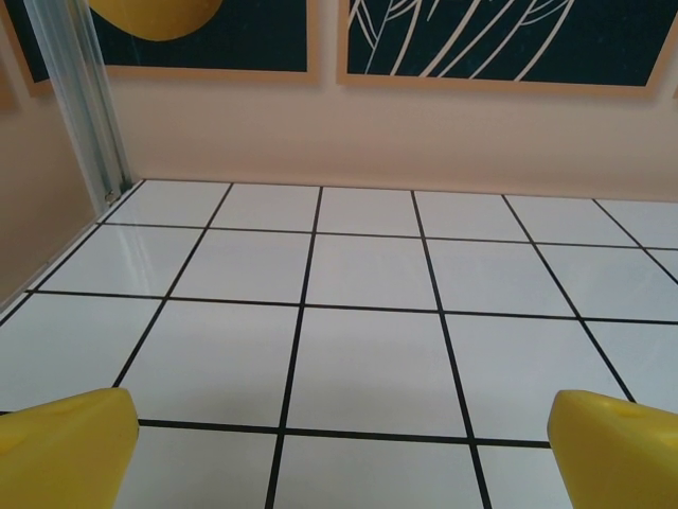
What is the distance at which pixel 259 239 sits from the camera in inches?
14.75

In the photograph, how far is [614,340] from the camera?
0.280 meters

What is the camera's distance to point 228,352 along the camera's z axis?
26.4 cm

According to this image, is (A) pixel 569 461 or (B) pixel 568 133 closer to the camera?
(A) pixel 569 461

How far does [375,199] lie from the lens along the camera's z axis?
443 millimetres

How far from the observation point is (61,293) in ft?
1.007

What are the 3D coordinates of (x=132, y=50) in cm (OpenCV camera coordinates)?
(-21.3, -21.6, 43.4)

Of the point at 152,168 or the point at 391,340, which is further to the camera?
the point at 152,168

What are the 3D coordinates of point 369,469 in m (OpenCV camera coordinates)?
(0.016, 0.104, 0.204)

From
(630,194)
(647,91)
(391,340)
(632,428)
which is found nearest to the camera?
(632,428)

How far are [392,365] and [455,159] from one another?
0.301m

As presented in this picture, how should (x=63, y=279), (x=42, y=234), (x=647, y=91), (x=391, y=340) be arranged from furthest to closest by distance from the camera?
(x=647, y=91) > (x=42, y=234) > (x=63, y=279) > (x=391, y=340)

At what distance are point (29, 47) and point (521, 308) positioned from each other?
0.489 m

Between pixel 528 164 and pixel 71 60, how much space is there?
498 millimetres

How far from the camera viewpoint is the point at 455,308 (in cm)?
30.4

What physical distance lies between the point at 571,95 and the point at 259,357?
16.24 inches

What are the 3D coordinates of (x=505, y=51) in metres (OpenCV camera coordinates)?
(0.169, -0.206, 0.416)

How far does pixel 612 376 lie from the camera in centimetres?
25.4

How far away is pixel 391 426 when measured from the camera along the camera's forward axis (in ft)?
0.732

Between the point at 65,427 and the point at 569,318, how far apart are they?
31.1cm

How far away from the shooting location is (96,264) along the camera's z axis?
337 millimetres

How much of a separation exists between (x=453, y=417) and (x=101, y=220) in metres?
0.356

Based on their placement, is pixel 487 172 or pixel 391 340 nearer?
pixel 391 340
